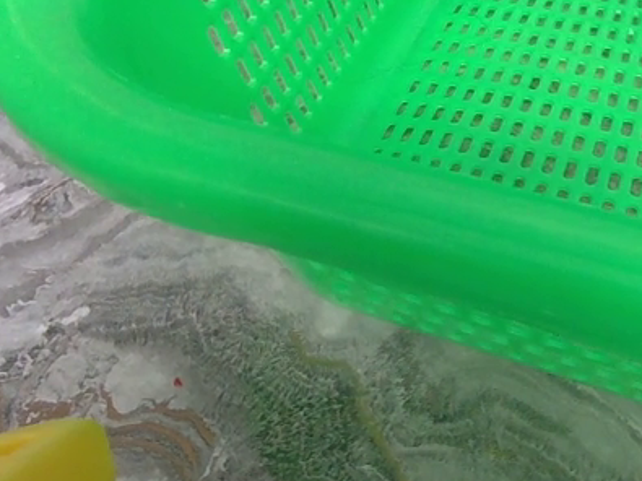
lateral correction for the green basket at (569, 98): right
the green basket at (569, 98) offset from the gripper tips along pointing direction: 14.1 centimeters
